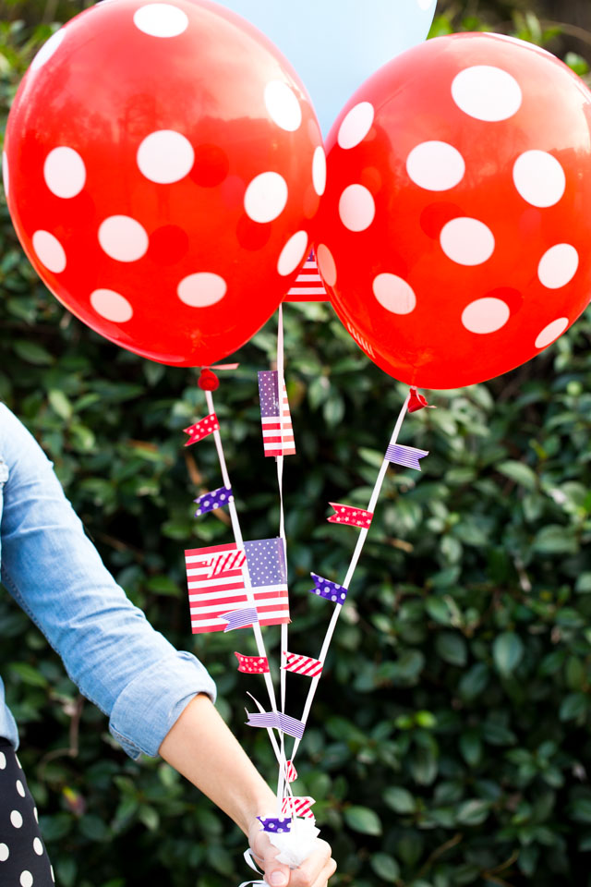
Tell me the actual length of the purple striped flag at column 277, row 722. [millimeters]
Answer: around 51 mm
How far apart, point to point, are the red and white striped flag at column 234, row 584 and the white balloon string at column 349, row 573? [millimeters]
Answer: around 104 mm
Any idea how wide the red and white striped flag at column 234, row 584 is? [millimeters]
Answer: around 89 mm
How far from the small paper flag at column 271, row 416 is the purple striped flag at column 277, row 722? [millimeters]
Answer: around 275 mm
